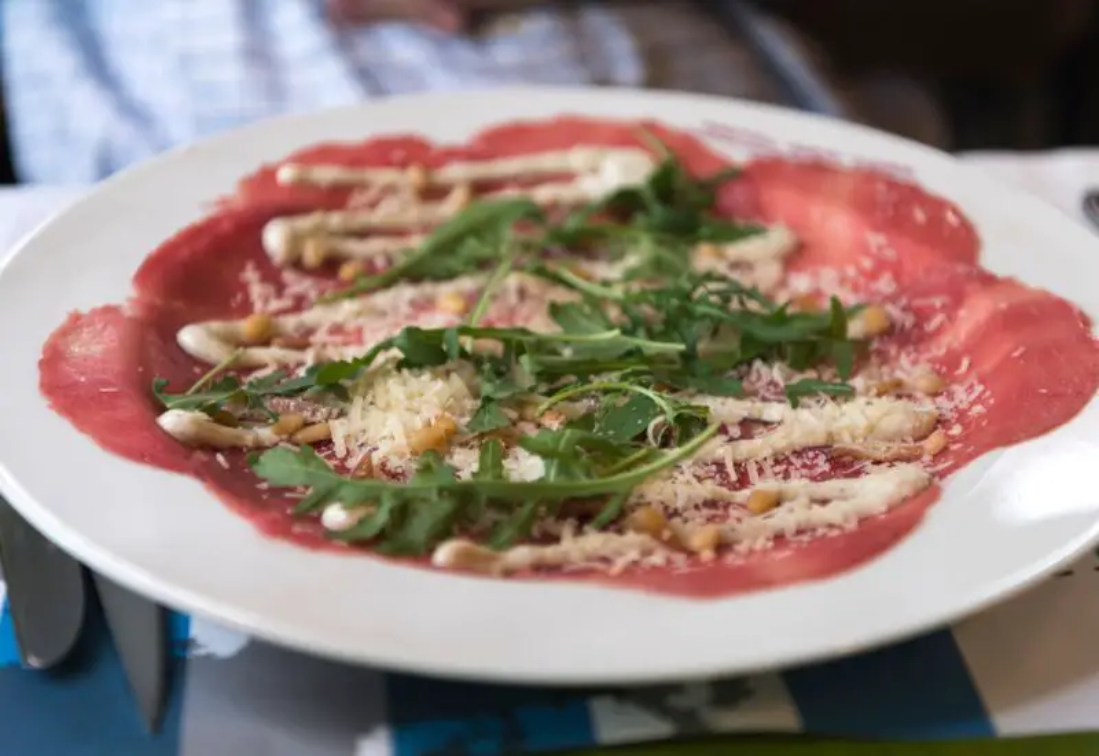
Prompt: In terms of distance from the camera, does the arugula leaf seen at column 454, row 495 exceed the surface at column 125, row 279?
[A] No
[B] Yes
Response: A

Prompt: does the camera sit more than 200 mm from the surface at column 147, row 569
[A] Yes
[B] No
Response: A

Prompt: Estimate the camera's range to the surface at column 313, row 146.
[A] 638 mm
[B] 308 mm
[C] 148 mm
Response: A

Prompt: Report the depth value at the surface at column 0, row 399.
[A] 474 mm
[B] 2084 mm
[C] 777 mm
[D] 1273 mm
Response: A

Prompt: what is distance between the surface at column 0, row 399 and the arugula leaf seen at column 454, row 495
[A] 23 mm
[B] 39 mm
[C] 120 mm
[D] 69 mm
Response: C

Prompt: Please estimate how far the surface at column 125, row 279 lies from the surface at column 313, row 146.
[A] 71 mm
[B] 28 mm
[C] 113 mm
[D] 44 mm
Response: C

